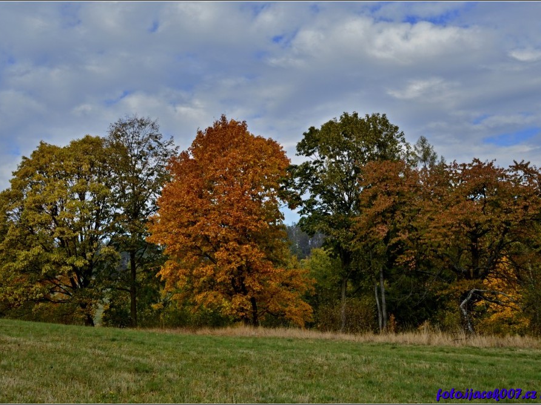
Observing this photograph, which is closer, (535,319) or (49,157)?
(535,319)

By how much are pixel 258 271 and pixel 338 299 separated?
1507 centimetres

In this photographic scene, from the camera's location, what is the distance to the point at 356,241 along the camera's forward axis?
27.0 meters

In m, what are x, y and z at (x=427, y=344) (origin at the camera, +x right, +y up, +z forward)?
(6.56, -5.94, 18.29)

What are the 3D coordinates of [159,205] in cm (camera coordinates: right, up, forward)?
(-652, -18, 2536)

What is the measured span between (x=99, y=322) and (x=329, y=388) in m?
37.7

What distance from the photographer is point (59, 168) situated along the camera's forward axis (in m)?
29.4

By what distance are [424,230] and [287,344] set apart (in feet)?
33.9

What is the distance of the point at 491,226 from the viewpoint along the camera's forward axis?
22322mm

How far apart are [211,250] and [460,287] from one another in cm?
1359

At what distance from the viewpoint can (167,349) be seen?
1384cm

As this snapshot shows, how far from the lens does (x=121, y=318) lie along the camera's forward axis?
35885mm

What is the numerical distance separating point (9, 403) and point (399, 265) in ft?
74.1

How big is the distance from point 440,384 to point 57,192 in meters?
25.4

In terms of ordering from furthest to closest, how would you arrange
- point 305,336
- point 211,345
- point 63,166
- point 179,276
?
point 63,166, point 179,276, point 305,336, point 211,345

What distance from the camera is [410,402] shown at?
867 centimetres

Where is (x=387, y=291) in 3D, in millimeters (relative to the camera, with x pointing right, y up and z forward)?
(9554, -7302, 35725)

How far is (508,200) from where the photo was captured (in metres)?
21.8

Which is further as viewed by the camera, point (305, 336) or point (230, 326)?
point (230, 326)

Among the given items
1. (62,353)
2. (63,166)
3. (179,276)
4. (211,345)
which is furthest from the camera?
(63,166)

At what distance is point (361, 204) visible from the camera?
27.5m

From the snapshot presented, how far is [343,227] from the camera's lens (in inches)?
1114

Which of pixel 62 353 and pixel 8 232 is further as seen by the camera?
pixel 8 232
